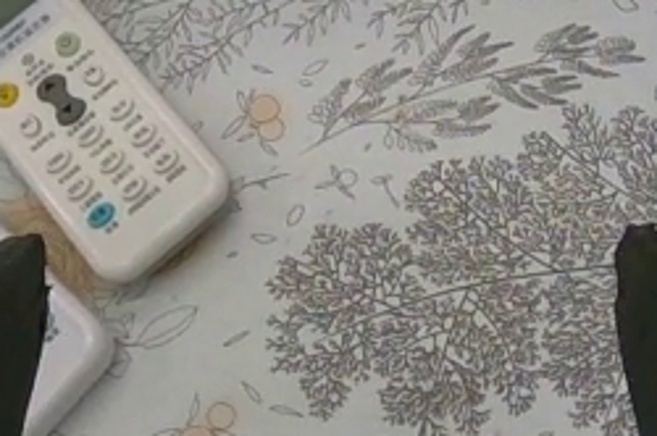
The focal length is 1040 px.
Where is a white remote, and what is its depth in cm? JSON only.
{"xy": [124, 177], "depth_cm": 31.3}
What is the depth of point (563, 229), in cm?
31.5
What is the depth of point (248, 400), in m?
0.31
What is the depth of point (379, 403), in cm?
30.5
